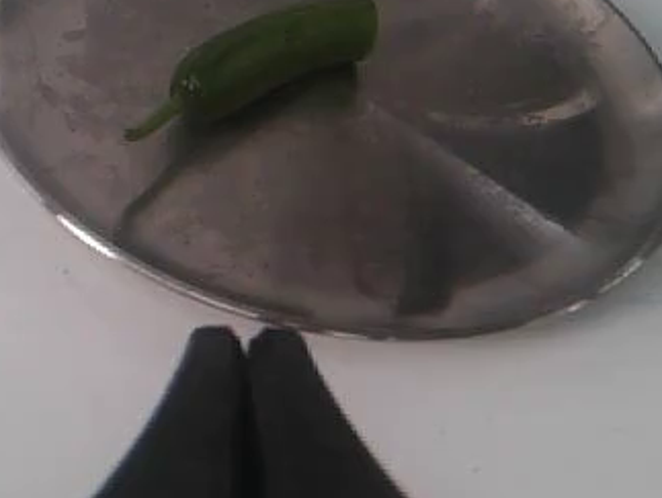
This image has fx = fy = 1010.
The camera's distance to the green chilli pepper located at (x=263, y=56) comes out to 0.334 metres.
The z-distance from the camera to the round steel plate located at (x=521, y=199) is 0.340 metres.
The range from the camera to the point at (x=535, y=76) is 0.392 metres.
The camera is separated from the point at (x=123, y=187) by 0.307 metres.
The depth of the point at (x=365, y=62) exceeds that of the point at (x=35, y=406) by 0.130 metres.
